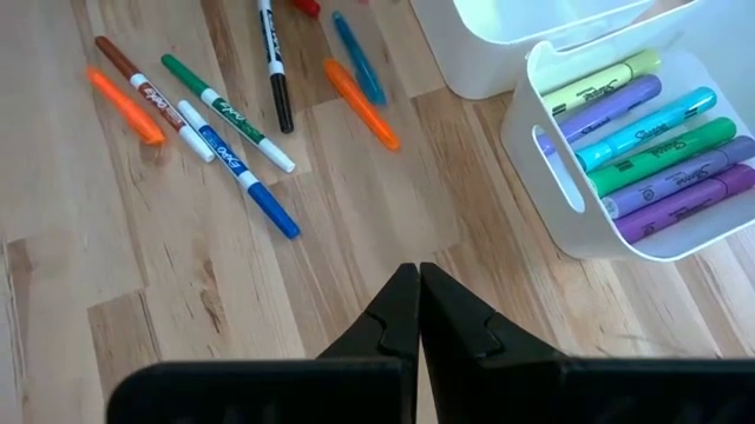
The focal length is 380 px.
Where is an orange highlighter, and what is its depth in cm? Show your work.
Pixel: (347, 87)
Edge pixels: (325, 59), (395, 150)
Span in pixels = √((395 - 325)² + (150 - 59)²) = 115 px
True span ≈ 9.1 cm
Depth = focal length · true span / span in pixels = 380 · 9.1 / 115 = 30.1 cm
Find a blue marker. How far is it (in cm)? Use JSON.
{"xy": [248, 180], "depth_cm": 26.9}
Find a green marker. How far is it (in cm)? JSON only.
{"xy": [197, 86], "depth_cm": 28.7}
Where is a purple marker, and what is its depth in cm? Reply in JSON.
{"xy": [727, 184], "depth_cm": 26.5}
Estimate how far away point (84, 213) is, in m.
0.273
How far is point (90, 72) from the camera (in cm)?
29.2
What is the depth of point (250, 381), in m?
0.035
